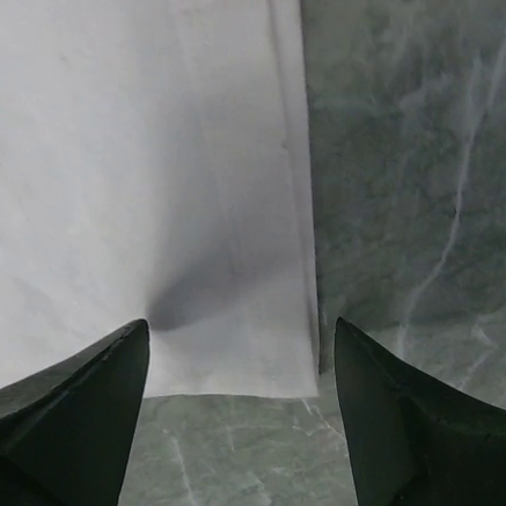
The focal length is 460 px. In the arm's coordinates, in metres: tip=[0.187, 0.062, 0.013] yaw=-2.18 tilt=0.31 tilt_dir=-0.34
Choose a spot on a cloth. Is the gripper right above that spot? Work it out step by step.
Cloth: pixel (93, 162)
Going straight down, the gripper lands at: (241, 321)
Error right in the image: about -0.039 m
Error up in the image: about 0.054 m
Image right, in the arm's axes = (cos(yaw), sin(yaw)) = (cos(-2.18), sin(-2.18)) = (-0.572, -0.820)
Image up, in the arm's axes = (-sin(yaw), cos(yaw)) = (0.820, -0.572)
Move = error right * image right + error up * image up = -0.039 * (-0.572, -0.820) + 0.054 * (0.820, -0.572) = (0.067, 0.001) m
Goal = tip + move = (0.187, 0.062) + (0.067, 0.001) = (0.254, 0.063) m
Distance to move = sqrt(0.067^2 + 0.001^2) = 0.067 m
Lined up (within 0.02 m)? 0.067 >= 0.02, so no
